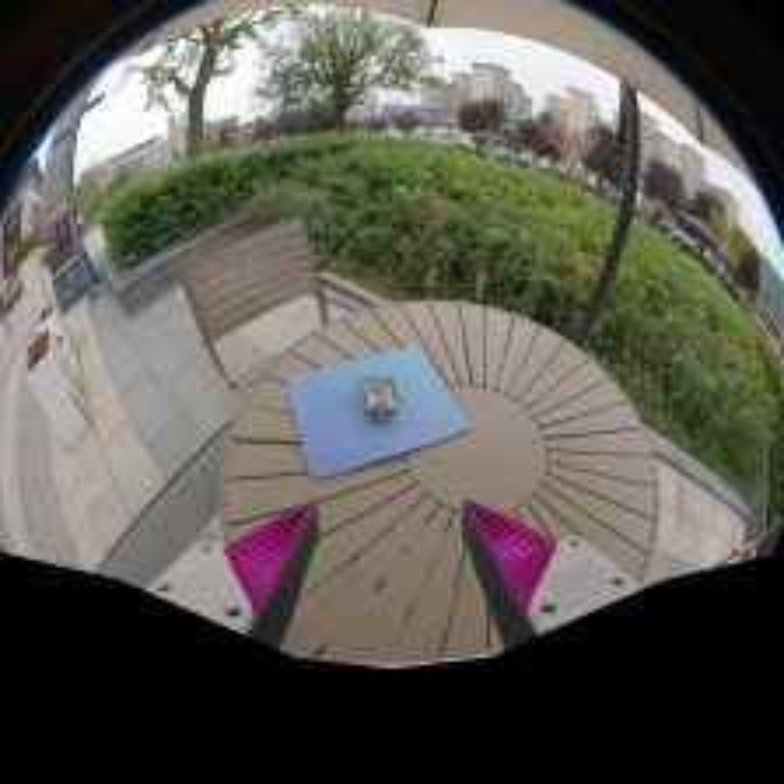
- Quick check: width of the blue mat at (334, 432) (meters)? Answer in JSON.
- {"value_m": 0.258}
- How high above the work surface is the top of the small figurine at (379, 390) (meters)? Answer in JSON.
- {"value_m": 0.033}
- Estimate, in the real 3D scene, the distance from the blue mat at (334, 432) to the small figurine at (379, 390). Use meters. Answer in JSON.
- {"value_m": 0.098}
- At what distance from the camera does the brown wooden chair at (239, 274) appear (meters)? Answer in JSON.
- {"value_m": 0.852}
